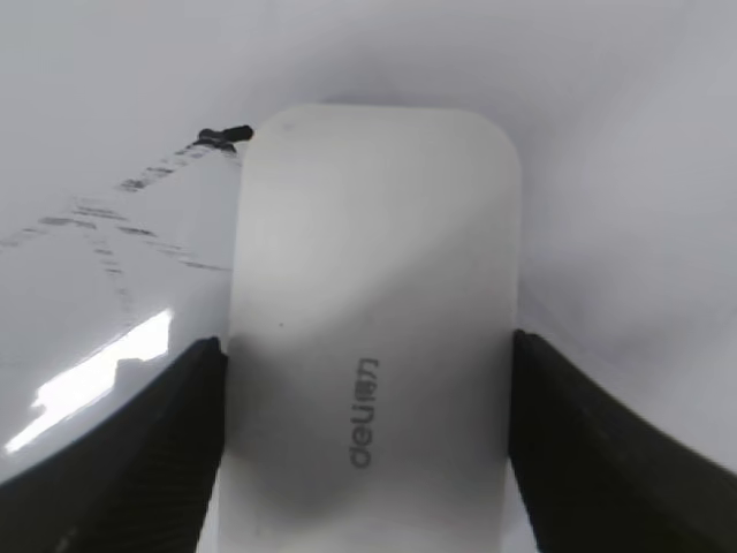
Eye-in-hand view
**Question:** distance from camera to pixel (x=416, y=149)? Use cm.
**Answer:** About 11.2 cm.

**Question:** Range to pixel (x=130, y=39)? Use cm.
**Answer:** About 14.1 cm.

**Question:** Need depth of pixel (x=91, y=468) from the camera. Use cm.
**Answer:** About 7.2 cm.

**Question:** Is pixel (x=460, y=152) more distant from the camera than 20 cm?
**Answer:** No.

